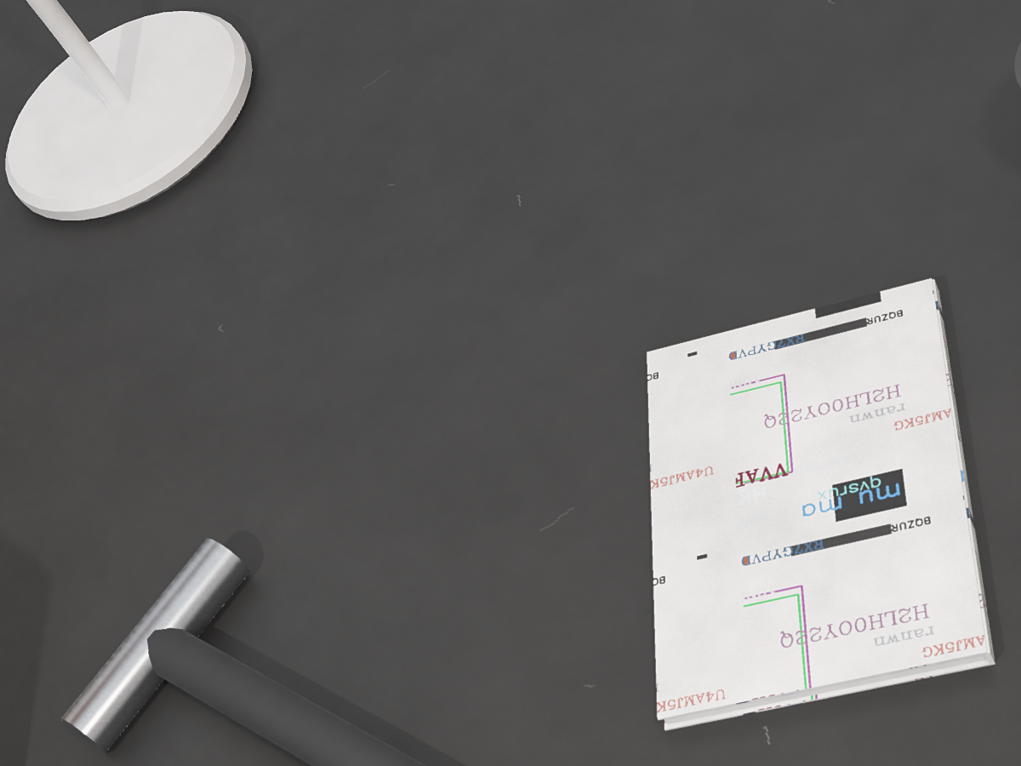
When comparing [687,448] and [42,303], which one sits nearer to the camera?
[687,448]

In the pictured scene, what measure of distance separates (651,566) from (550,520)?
6.2 cm

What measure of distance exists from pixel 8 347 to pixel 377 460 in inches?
11.52

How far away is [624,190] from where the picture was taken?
112.6cm

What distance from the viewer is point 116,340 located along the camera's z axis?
121.7 cm

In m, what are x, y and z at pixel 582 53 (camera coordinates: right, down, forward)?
(0.040, -0.185, 1.210)

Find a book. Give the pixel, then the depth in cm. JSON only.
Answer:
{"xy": [811, 510], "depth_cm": 93.6}

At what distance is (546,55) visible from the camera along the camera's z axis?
1222mm

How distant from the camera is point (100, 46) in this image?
1.38 metres

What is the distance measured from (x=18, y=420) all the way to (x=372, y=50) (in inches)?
11.96

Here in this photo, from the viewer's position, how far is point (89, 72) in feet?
4.27

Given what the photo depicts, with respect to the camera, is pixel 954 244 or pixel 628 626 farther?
pixel 954 244

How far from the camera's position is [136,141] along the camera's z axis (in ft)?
4.26

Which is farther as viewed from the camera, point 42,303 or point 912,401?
point 42,303

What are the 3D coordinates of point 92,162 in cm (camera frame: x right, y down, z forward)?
(-25.2, -13.3, 130.3)

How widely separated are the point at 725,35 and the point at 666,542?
1.113 feet

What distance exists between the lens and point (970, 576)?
2.897 ft

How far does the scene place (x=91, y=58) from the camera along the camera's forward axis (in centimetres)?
129.7
